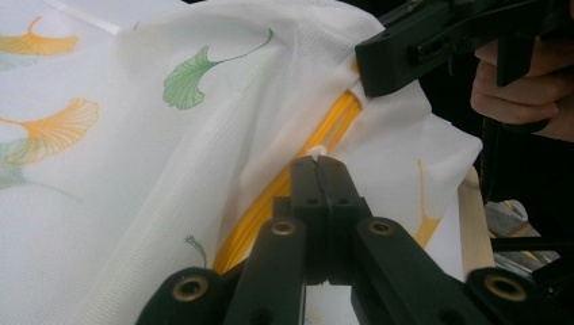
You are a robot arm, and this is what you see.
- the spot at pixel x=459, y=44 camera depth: 12.1 centimeters
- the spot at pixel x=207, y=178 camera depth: 9.4 centimeters
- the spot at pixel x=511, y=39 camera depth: 12.3 centimeters
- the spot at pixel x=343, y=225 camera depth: 7.6 centimeters
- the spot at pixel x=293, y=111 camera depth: 10.0 centimeters
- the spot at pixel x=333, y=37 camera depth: 10.2 centimeters
